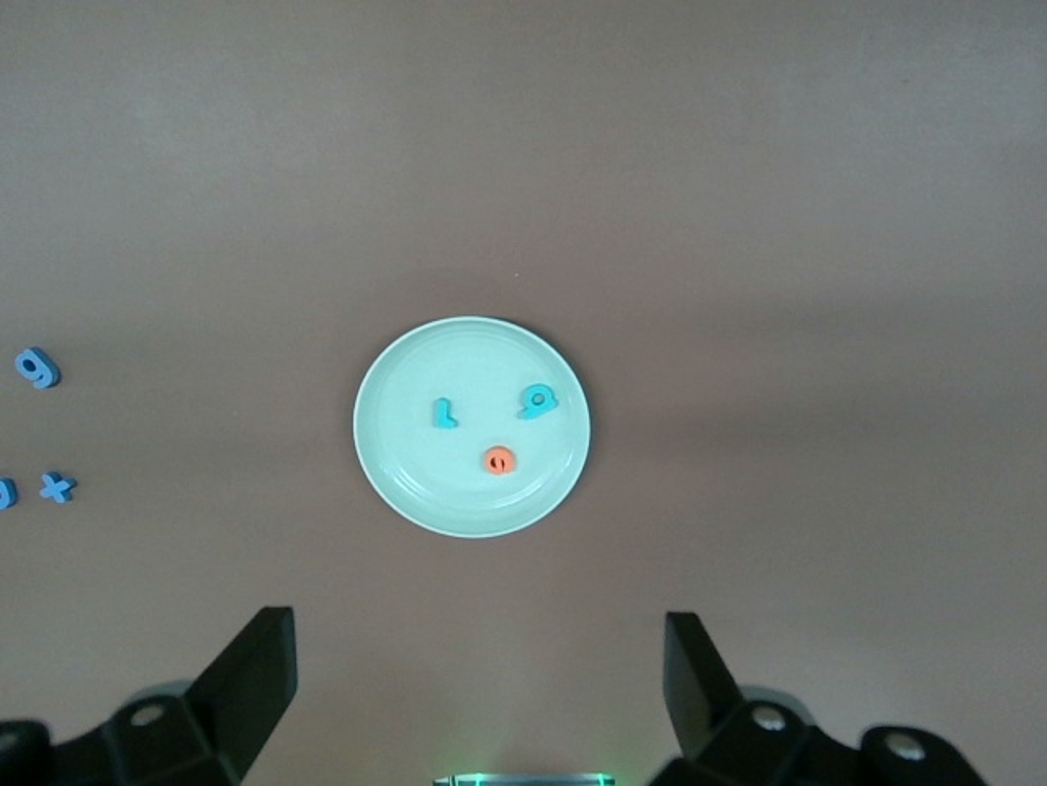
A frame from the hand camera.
[request] Any idea how wide the blue plate is? Roughly is fine. Use a full sentence.
[reply] The blue plate measures 20 cm across.
[request] Tell me the distance from the viewpoint to the blue plate. Roughly is fine. Use a full sentence.
[reply] In camera coordinates, the blue plate has a depth of 55 cm.
